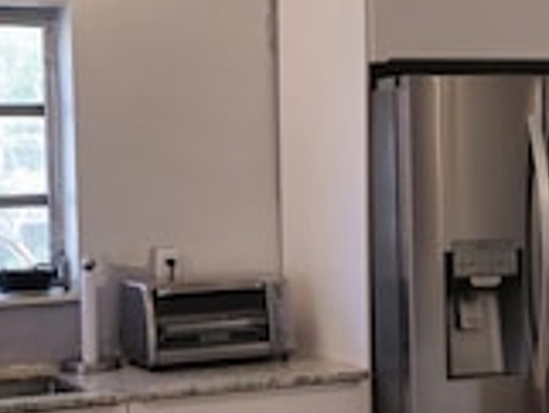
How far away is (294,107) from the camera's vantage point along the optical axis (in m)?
4.47

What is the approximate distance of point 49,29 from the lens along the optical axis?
4.37 m

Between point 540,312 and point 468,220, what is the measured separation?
1.12 feet

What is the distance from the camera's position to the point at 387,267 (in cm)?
404

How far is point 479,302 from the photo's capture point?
13.2 feet

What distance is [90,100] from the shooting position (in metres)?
4.32

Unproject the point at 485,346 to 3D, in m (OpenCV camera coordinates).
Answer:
(0.60, 0.39, 4.03)

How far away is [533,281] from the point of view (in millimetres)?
4025

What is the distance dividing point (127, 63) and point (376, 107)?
82cm

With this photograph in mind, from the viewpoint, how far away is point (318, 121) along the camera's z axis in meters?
4.33

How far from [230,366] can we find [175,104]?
0.85 m

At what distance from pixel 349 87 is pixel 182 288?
2.46 ft

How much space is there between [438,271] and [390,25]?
2.32 feet

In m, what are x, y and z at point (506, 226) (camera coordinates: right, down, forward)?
(0.65, 0.06, 4.01)

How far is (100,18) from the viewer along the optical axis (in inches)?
170

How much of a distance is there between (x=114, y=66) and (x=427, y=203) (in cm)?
107

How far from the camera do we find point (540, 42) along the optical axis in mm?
4253

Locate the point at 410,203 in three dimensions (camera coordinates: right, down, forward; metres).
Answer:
(0.37, -0.01, 3.94)
